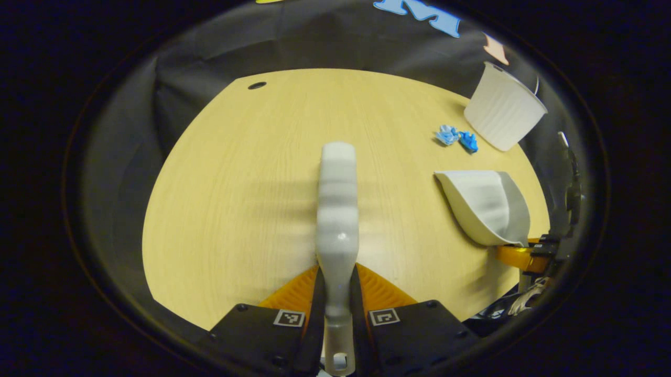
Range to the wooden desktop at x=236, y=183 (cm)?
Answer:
20.4
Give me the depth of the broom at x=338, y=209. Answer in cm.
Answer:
12.6
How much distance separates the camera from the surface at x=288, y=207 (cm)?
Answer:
19.2
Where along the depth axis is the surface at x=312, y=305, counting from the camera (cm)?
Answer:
7.8
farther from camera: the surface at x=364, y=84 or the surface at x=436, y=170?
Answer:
surface at x=364, y=84
